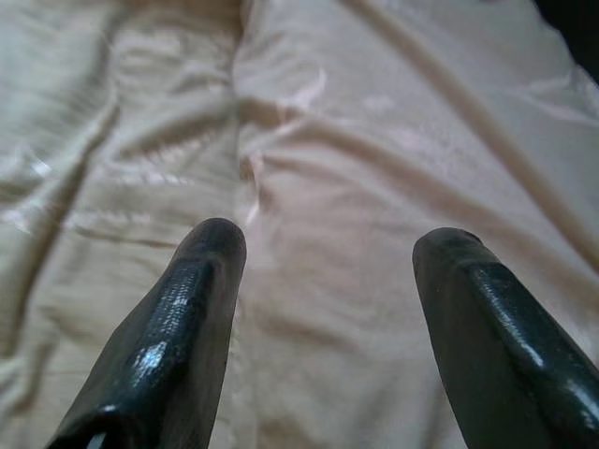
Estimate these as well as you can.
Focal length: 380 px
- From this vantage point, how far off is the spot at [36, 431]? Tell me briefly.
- The spot at [36, 431] lies at roughly 0.207 meters from the camera.
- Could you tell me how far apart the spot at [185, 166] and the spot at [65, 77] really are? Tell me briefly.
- The straight-line distance between the spot at [185, 166] and the spot at [65, 77] is 0.137 meters.
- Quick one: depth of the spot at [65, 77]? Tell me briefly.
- The estimated depth of the spot at [65, 77] from the camera is 0.330 meters.
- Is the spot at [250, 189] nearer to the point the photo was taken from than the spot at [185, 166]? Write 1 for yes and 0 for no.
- 1
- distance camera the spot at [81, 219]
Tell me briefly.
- The depth of the spot at [81, 219] is 0.269 meters.
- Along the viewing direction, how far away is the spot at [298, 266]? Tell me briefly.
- From the viewpoint of this photo, the spot at [298, 266] is 0.209 meters away.
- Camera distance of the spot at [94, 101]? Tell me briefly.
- The distance between the lens and the spot at [94, 101] is 0.328 meters.
